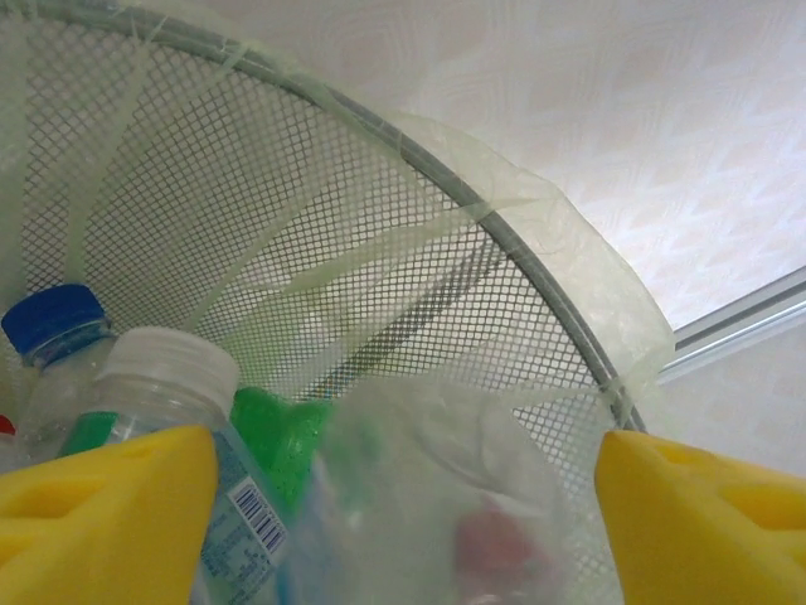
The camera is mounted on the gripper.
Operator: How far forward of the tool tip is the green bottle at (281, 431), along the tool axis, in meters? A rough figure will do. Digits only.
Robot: 0.10
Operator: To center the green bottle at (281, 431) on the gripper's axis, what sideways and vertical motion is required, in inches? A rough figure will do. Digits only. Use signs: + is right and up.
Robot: (-2, -4)
